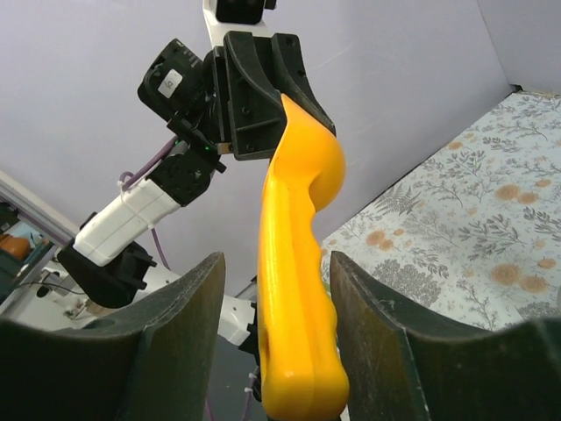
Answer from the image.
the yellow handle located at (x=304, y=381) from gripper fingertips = 0.067 m
